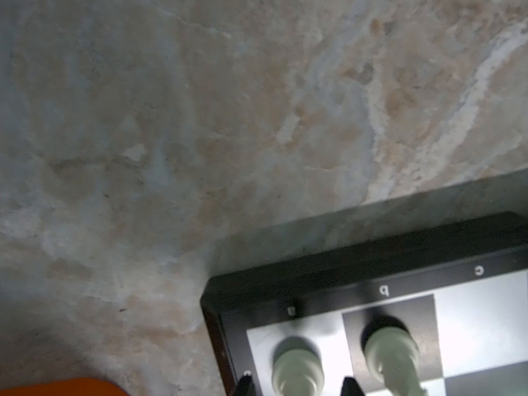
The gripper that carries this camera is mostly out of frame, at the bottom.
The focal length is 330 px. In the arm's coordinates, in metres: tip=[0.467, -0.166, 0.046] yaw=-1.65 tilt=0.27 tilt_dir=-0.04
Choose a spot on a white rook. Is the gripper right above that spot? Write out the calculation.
White rook: at (299, 367)
Where the gripper would land: (293, 361)
Gap right in the picture ~ 0.002 m
Gap up in the picture ~ -0.002 m
Picture right, in the arm's axes = (cos(yaw), sin(yaw)) = (cos(-1.65), sin(-1.65)) = (-0.079, -0.997)
Picture up, in the arm's axes = (-sin(yaw), cos(yaw)) = (0.997, -0.079)
Move = gap right * picture right + gap up * picture up = 0.002 * (-0.079, -0.997) + (-0.002) * (0.997, -0.079) = (-0.002, -0.002) m
New position = tip + move = (0.467, -0.166) + (-0.002, -0.002) = (0.465, -0.168) m
Distance to move = sqrt((-0.002)**2 + (-0.002)**2) = 0.003 m
Lined up (within 0.02 m)? 0.003 < 0.02, so yes
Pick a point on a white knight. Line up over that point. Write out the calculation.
White knight: at (390, 355)
Where the gripper would land: (293, 361)
Gap right in the picture ~ 0.031 m
Gap up in the picture ~ 0.004 m
Picture right, in the arm's axes = (cos(yaw), sin(yaw)) = (cos(-1.65), sin(-1.65)) = (-0.079, -0.997)
Picture up, in the arm's axes = (-sin(yaw), cos(yaw)) = (0.997, -0.079)
Move = gap right * picture right + gap up * picture up = 0.031 * (-0.079, -0.997) + 0.004 * (0.997, -0.079) = (0.002, -0.031) m
New position = tip + move = (0.467, -0.166) + (0.002, -0.031) = (0.469, -0.197) m
Distance to move = sqrt(0.002**2 + (-0.031)**2) = 0.031 m
Lined up to begin with (within 0.02 m)? 0.031 >= 0.02, so no
